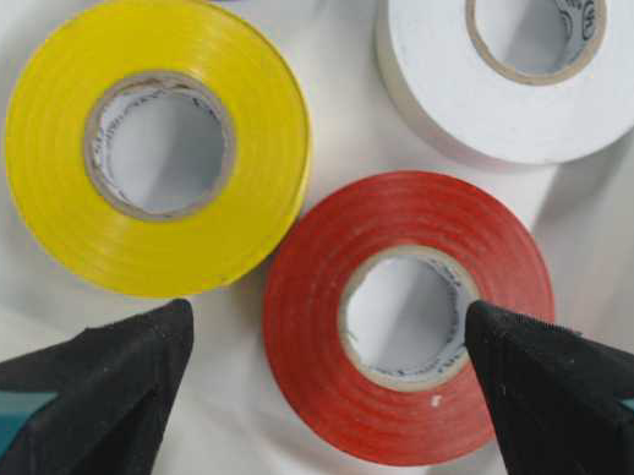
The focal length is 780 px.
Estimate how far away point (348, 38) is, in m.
0.210
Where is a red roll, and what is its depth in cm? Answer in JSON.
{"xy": [435, 214], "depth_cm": 19.2}
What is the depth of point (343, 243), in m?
0.191
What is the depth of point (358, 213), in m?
0.191
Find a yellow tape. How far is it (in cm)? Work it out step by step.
Location: (198, 251)
Opposite edges: (5, 148), (310, 148)
Span in the image = 310 - 5 = 305 px
Real span ≈ 7.2 cm
Distance from the camera = focal length × real span / span in the image = 780 × 7.2 / 305 = 18.4 cm
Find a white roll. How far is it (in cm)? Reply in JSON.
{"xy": [451, 55], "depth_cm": 19.2}
